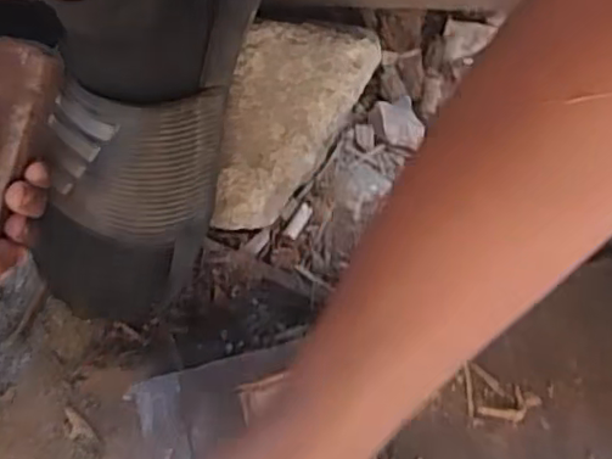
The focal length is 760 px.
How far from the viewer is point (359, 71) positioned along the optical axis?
452 millimetres

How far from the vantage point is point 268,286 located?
0.461 metres

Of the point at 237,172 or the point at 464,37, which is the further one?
the point at 464,37

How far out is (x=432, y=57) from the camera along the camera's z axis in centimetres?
52.5

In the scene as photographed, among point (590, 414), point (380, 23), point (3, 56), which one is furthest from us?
point (380, 23)

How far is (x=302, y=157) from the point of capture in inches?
17.74

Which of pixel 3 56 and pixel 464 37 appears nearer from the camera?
pixel 3 56

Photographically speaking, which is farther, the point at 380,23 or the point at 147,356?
the point at 380,23

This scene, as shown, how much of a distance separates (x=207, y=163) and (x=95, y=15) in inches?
4.21

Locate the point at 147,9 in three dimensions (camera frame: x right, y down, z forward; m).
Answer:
(-0.074, -0.103, 0.342)

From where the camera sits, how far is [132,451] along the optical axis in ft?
1.442

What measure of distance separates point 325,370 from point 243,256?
21.2cm

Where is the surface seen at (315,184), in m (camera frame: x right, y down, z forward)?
(0.006, -0.030, 0.489)

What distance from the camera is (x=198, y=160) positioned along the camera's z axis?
1.333ft

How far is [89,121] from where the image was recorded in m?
0.370

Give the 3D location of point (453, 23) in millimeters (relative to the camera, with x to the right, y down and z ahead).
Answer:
(104, -146, 529)

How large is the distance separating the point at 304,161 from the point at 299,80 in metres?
0.049

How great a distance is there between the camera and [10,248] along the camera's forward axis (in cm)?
37.5

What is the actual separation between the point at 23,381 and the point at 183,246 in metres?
0.124

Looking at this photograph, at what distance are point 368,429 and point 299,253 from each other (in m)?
0.221

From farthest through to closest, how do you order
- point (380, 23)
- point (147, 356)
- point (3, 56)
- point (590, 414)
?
point (380, 23) > point (147, 356) > point (590, 414) > point (3, 56)

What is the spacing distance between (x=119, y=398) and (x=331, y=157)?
0.196 meters

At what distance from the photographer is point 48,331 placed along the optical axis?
44.8 cm
